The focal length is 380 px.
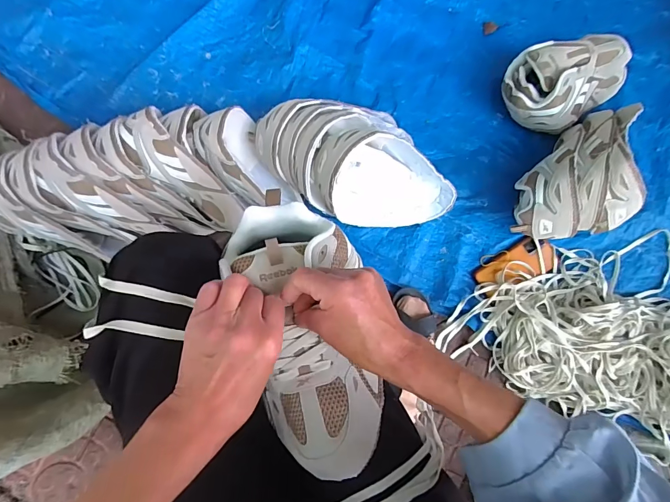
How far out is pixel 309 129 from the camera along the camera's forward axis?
620 mm

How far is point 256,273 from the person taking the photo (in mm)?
344

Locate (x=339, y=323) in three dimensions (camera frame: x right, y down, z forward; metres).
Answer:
(0.003, 0.053, 0.279)

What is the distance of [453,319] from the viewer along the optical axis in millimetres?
691

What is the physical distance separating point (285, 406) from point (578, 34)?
924 millimetres

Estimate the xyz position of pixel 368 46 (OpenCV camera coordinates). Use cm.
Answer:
(6.8, -41.4, 78.6)

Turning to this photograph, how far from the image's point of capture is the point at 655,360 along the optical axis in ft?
2.104

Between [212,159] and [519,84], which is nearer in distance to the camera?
[212,159]

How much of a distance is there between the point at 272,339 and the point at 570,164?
566 millimetres

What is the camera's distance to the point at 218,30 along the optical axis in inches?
30.49

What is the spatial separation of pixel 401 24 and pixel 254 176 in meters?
0.436

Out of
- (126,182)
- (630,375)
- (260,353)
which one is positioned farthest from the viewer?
(630,375)

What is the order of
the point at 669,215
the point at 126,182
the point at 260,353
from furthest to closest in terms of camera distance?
1. the point at 669,215
2. the point at 126,182
3. the point at 260,353

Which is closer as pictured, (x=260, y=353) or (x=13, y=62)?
(x=260, y=353)

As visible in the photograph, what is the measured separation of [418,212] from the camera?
704mm

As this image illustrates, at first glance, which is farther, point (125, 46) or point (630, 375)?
point (125, 46)

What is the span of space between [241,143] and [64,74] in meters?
0.357

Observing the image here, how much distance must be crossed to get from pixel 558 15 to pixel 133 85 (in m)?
0.869

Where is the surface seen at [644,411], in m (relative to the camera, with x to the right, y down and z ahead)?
(0.538, 0.280, 0.643)

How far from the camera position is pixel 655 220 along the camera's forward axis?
72.7 centimetres

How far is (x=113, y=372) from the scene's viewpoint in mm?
318

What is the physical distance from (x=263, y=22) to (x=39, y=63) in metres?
0.421

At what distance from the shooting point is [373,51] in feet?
2.572
